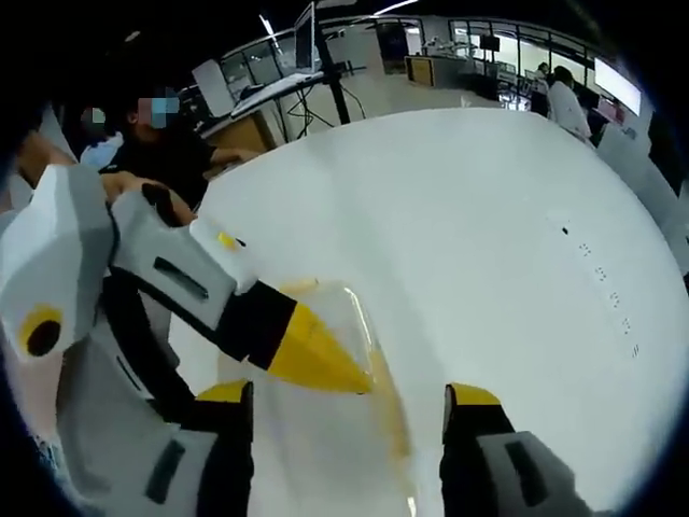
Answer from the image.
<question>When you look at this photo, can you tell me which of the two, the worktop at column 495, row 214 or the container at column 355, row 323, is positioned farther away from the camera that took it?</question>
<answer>The worktop is further.</answer>
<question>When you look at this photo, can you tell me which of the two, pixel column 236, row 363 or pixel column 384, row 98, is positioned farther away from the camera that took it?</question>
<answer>Pixel column 384, row 98 is further.</answer>
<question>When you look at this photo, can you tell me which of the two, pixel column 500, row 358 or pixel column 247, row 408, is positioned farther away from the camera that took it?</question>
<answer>Pixel column 500, row 358 is further.</answer>
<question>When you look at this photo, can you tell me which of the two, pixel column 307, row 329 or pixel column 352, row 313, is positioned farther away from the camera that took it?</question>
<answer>Pixel column 352, row 313 is further.</answer>
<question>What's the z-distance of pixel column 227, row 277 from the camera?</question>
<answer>Somewhere near 6.8 centimetres.</answer>
